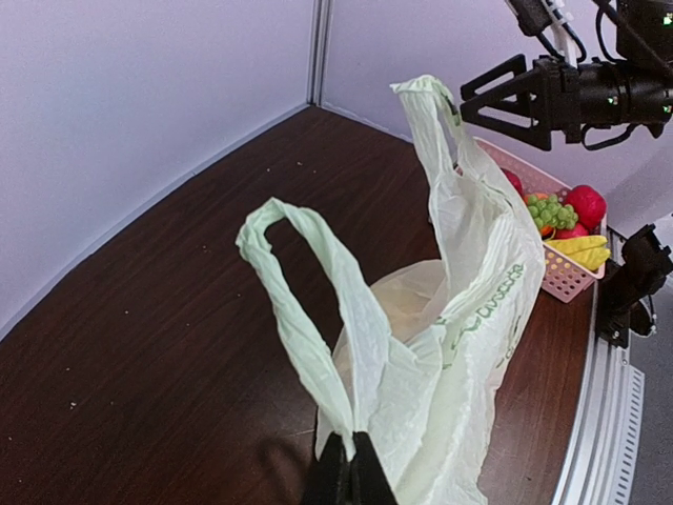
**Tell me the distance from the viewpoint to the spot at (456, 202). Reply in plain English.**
About 25.9 centimeters from the camera.

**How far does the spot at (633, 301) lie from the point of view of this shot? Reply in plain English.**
Close to 44.8 centimeters.

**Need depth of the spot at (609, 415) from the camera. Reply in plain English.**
I'd say 36.7 centimeters.

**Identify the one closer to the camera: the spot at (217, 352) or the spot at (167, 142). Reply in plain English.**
The spot at (217, 352) is closer.

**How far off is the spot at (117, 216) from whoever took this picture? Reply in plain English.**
Depth: 48.9 centimeters.

